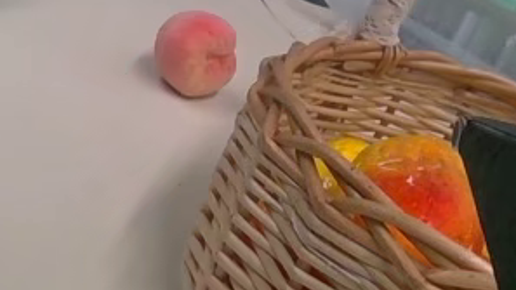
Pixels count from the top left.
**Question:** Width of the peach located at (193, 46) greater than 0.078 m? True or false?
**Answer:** False.

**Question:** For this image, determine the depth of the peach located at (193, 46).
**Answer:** 437 mm.

